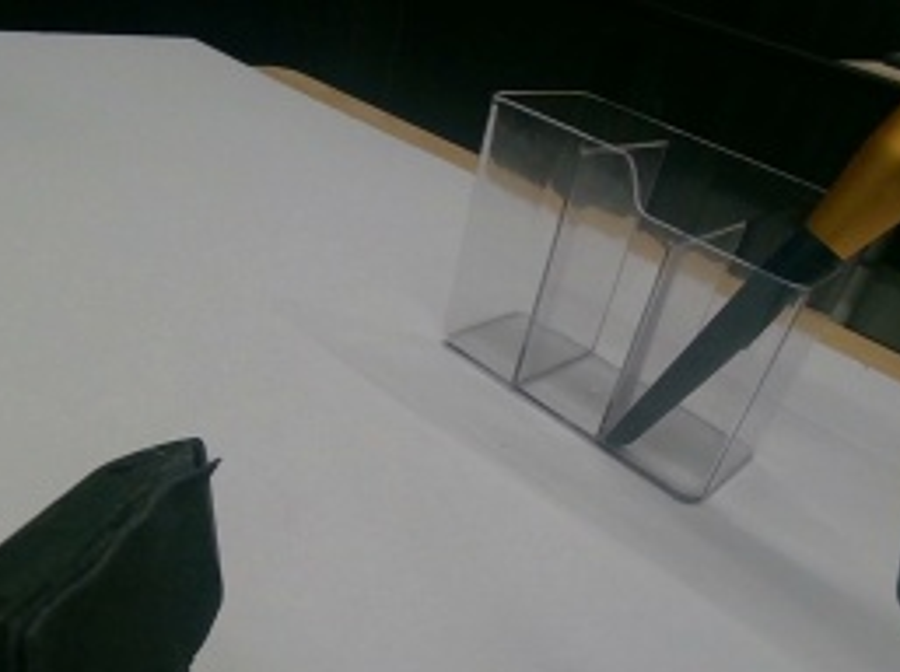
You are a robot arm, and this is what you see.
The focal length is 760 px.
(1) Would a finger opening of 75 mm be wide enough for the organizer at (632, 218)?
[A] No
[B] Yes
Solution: [A]
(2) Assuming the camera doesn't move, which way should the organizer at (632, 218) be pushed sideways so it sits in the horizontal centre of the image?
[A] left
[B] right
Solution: [A]
